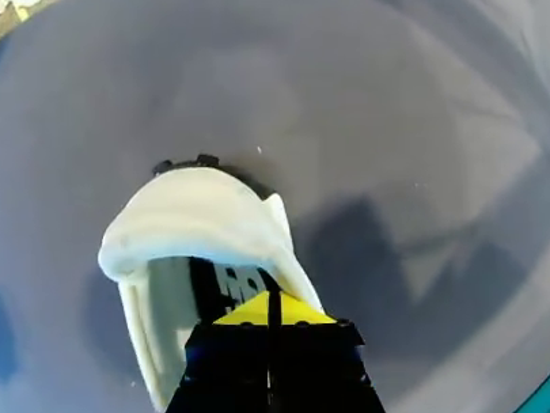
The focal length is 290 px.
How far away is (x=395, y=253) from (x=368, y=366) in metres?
0.09

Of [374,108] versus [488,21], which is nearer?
[374,108]

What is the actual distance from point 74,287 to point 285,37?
0.815 ft

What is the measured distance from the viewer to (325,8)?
0.20 m

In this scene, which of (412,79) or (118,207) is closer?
(118,207)

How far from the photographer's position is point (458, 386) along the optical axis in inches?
7.76

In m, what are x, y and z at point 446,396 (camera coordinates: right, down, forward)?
(0.163, 0.187, 0.196)

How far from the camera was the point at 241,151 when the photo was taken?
185 mm

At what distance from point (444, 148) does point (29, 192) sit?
0.34 m

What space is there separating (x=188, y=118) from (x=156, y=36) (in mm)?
80

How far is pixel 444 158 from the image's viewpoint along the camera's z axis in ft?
0.66

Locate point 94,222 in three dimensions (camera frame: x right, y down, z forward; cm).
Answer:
(-12.7, 1.3, 17.4)

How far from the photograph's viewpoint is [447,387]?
0.643 feet

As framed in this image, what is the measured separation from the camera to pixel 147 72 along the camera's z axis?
0.593ft

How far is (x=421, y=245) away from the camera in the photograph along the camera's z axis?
196 millimetres

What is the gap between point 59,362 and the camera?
0.16 meters

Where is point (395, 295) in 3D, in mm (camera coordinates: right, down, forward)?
(89, 67, 192)

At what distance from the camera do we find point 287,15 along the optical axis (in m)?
0.19

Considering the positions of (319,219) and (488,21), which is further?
(488,21)

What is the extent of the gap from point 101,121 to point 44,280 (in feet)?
0.44

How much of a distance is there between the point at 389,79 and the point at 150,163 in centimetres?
19.0
